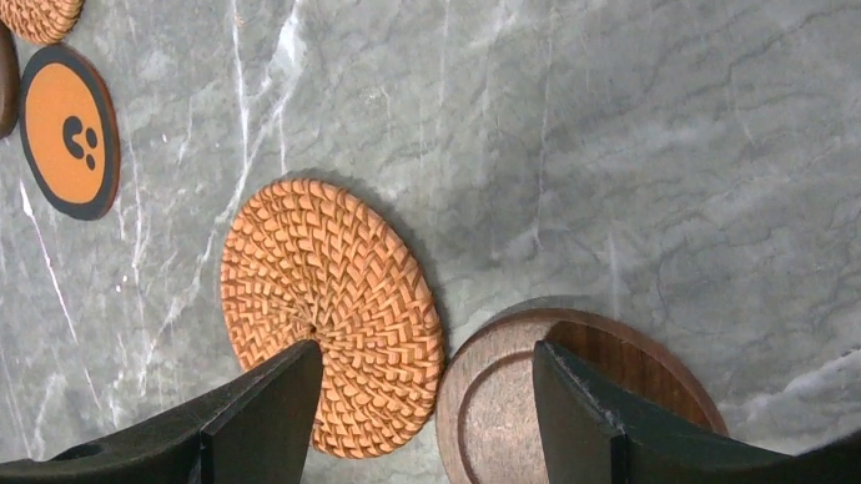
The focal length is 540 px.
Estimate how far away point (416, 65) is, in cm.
15.9
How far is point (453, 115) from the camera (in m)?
0.156
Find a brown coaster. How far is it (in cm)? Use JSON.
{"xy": [489, 450], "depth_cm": 17.3}
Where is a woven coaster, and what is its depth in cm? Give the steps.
Pixel: (326, 312)
Opposite edges: (239, 212), (428, 420)
Size in the image = √((428 - 239)² + (420 - 212)²) = 281 px
Actual size ≈ 10.6 cm
Distance from the camera = focal length × actual size / size in the image = 540 × 10.6 / 281 = 20.4 cm
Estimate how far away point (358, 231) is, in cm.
17.9
